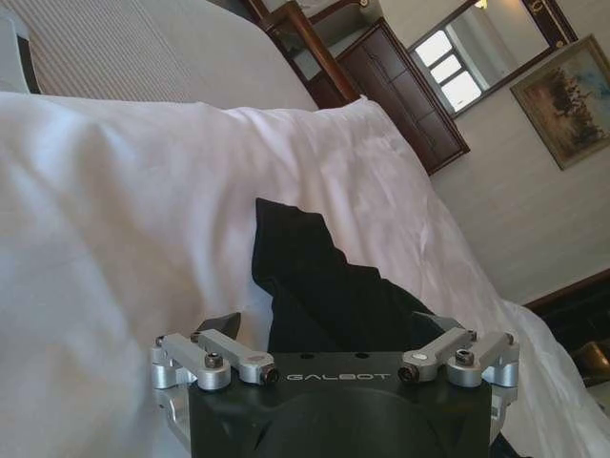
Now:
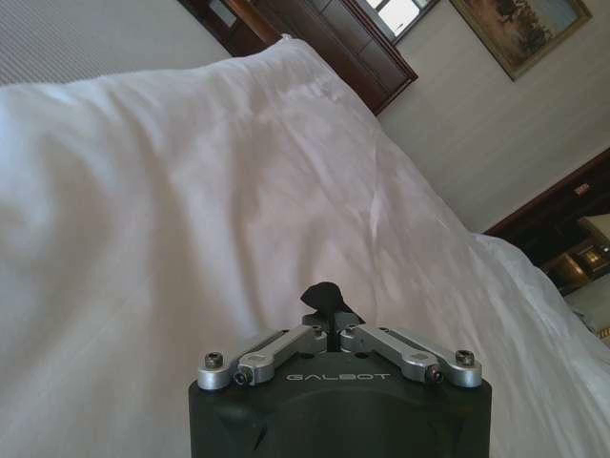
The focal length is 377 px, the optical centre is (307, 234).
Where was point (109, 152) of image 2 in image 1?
[301, 149]
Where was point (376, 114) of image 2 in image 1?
[429, 174]
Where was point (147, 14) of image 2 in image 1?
[265, 65]
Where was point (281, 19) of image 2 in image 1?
[356, 82]
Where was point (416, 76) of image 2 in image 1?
[468, 149]
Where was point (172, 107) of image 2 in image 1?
[318, 133]
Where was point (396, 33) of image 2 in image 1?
[456, 109]
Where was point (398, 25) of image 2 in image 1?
[458, 101]
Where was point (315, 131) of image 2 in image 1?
[386, 171]
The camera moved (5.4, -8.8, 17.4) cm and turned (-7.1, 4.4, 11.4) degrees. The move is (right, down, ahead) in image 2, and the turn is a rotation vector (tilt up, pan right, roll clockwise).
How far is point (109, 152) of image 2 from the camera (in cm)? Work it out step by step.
In image 1: (301, 149)
Lens distortion: small
With the camera's turn undone = (301, 149) rotated by (7.1, -4.4, -11.4) degrees = (249, 104)
Parallax in x = 249 − 109 = 140 px
Pixels from centre = 249 − 307 = -58 px
Depth = (focal length × move right − pixels from centre × move ahead) / parallax = (377 × 5.4 − (-58) × 17.4) / 140 = (2035.8 − (-1009.2)) / 140 = 3045 / 140 = 21.8 cm
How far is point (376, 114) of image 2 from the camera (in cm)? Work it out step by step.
In image 1: (429, 174)
Lens distortion: small
With the camera's turn undone = (429, 174) rotated by (7.1, -4.4, -11.4) degrees = (382, 106)
Parallax in y = 106 − 114 = -8 px, too small to triangulate
Depth ≈ 273.1 cm
